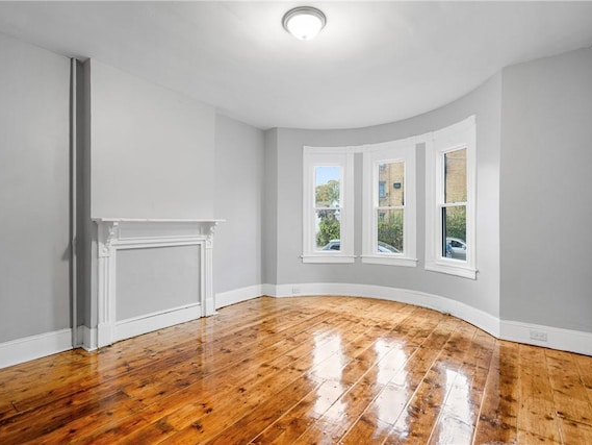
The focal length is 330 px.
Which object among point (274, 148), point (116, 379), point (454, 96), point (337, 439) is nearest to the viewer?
point (337, 439)

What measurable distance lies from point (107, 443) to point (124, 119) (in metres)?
3.01

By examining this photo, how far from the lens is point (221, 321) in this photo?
13.8ft

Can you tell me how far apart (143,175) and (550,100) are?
4.30 meters

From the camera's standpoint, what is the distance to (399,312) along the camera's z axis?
4.65 m

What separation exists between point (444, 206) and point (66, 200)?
459 centimetres

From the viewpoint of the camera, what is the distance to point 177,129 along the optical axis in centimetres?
414

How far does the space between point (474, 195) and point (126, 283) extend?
163 inches

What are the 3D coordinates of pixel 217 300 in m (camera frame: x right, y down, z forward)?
(-1.14, 1.14, 4.88)

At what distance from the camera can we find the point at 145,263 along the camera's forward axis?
3.76 meters

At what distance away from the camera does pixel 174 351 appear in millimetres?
3224

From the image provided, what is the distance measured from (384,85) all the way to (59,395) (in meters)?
4.24

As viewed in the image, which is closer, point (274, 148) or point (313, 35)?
point (313, 35)

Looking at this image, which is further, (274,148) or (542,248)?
(274,148)

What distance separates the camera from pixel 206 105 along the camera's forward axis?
4.51m

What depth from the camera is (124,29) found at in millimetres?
2832

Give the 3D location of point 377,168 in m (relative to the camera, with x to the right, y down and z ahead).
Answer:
(1.35, -0.90, 5.56)

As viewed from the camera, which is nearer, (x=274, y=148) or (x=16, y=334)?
(x=16, y=334)

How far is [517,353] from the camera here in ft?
10.3

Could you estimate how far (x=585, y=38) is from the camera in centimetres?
295

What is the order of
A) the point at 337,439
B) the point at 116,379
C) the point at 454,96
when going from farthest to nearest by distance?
the point at 454,96
the point at 116,379
the point at 337,439

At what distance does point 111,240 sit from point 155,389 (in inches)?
64.2

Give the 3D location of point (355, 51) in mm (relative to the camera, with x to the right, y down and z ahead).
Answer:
(562, -1618, 3167)
